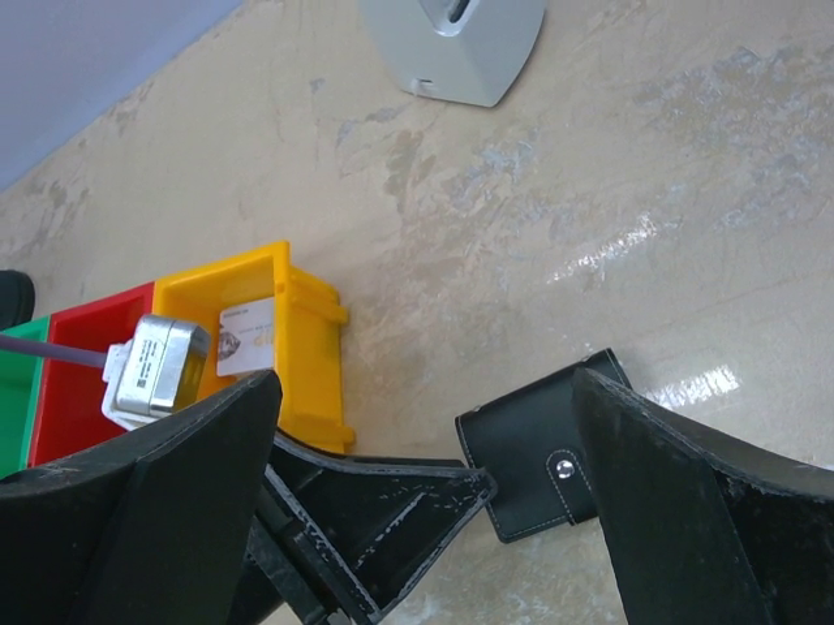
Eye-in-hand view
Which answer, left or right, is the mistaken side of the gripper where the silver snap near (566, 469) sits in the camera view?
left
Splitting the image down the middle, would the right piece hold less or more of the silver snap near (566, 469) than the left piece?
more
